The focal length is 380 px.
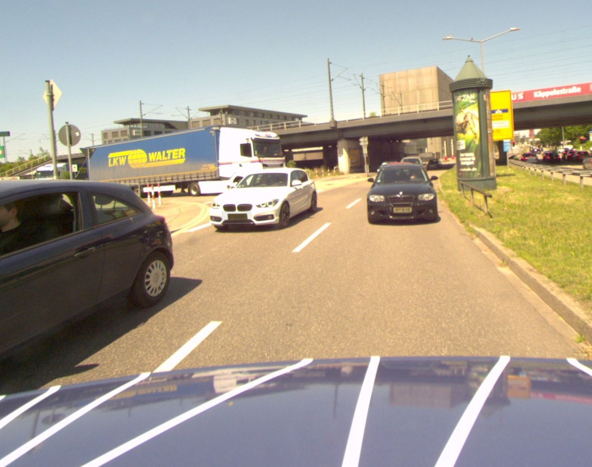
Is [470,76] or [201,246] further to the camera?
[470,76]

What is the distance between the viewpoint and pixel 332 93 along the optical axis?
47216 millimetres

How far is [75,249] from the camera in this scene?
4.73m

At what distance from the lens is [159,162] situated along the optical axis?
26618 millimetres

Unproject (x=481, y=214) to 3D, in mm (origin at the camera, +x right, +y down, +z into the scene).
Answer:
(4928, -439, 9440)

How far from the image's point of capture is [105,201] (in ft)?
14.8

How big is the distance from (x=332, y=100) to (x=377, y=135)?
8005 mm

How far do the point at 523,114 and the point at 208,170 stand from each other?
3204 centimetres

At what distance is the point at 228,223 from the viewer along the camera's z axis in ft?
30.7

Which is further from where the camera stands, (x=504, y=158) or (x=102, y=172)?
(x=504, y=158)

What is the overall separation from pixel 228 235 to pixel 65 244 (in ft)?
19.6

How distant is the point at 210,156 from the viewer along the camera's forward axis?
932 inches

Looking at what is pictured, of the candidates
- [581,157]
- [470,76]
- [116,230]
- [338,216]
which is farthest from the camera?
[581,157]

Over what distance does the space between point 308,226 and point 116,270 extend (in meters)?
6.54

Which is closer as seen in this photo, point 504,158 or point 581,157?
point 581,157

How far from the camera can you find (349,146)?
50.1 m

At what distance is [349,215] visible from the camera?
1179cm

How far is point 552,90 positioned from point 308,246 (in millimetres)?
36403

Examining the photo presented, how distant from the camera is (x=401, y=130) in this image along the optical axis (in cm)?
4468

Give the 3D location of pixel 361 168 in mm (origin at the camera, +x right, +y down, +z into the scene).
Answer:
(9542, -9231, 53795)

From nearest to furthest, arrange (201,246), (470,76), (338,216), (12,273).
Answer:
1. (12,273)
2. (201,246)
3. (338,216)
4. (470,76)

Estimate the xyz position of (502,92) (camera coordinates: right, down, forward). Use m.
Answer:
(12.34, -8.26, 19.96)

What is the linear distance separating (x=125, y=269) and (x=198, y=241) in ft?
16.6
